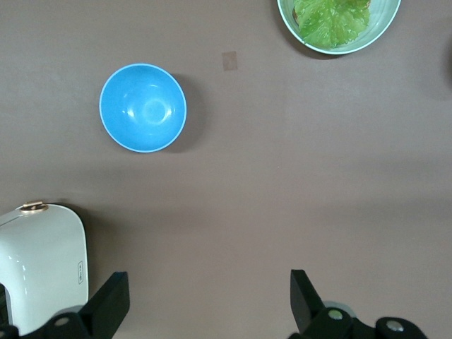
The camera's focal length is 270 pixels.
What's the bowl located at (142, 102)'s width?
13.4 cm
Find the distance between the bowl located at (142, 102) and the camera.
46.5 cm
